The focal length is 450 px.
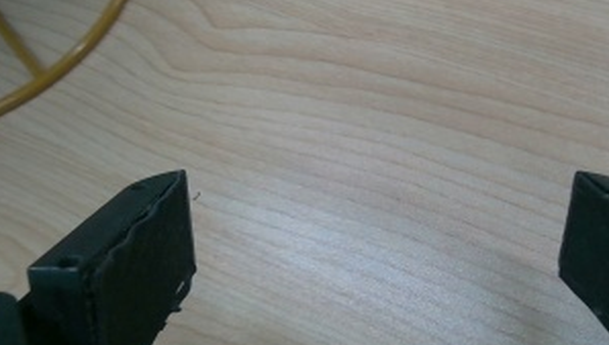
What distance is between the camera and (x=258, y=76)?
0.588ft

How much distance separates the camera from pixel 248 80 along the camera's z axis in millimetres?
179

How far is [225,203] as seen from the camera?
0.16m

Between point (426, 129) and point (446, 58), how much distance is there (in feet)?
0.11

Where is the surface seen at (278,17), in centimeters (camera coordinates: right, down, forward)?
(-1.1, -6.7, 19.2)

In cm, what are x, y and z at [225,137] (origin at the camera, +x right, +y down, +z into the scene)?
(-2.9, -1.3, 17.0)

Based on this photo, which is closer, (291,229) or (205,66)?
(291,229)

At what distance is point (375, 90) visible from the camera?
0.17 m

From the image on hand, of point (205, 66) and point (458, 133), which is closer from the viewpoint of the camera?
point (458, 133)

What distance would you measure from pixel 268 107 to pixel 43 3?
0.14 metres

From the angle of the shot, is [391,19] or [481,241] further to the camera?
[391,19]

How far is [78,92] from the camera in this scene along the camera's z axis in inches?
7.65

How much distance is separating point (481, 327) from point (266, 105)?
10.7cm

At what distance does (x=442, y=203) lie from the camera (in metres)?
0.14

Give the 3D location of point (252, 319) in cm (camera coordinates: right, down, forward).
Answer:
(-1.6, 4.5, 13.9)

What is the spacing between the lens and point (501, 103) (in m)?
0.15

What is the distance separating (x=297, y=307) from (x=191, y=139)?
0.249ft

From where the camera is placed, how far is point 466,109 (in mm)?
154

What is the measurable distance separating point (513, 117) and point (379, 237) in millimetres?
64

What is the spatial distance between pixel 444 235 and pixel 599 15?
10.9cm

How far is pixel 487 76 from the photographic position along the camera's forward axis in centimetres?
15.8
